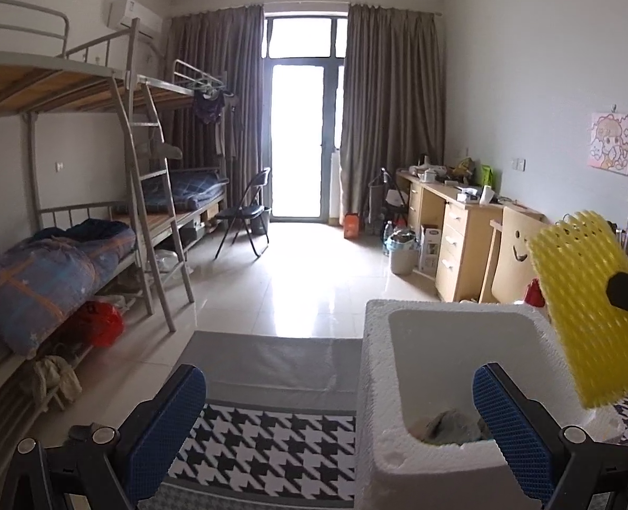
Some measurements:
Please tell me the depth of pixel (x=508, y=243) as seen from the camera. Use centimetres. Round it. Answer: Around 117 centimetres
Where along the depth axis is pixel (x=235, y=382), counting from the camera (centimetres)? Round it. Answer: Around 40 centimetres
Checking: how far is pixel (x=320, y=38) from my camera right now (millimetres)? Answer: Around 3229 millimetres
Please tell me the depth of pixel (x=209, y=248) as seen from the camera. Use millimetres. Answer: Around 3045 millimetres
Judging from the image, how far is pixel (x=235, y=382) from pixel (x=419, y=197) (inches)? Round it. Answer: Around 98 inches
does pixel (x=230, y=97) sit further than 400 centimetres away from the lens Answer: No
